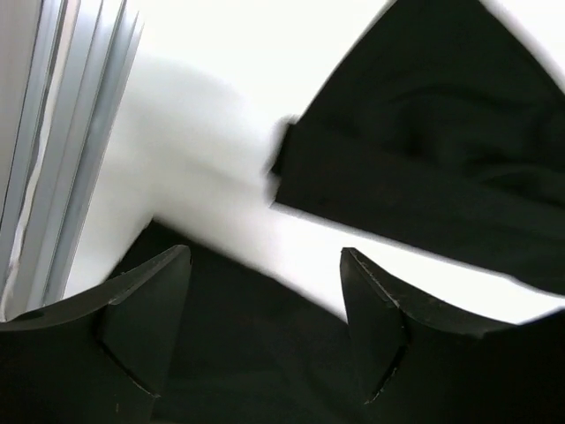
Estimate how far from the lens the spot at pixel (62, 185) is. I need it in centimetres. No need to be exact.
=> 22 centimeters
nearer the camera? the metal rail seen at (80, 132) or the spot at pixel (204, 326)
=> The metal rail seen at (80, 132)
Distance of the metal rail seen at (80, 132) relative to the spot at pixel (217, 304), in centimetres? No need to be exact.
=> 16 centimeters
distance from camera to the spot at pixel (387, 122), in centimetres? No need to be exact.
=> 22 centimeters
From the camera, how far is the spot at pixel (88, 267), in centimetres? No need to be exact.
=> 25 centimeters
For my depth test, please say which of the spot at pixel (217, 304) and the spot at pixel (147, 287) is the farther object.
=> The spot at pixel (217, 304)
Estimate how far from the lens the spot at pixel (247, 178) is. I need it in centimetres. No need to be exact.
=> 23 centimeters
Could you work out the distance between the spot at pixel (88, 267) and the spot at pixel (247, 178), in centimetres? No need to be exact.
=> 14 centimeters
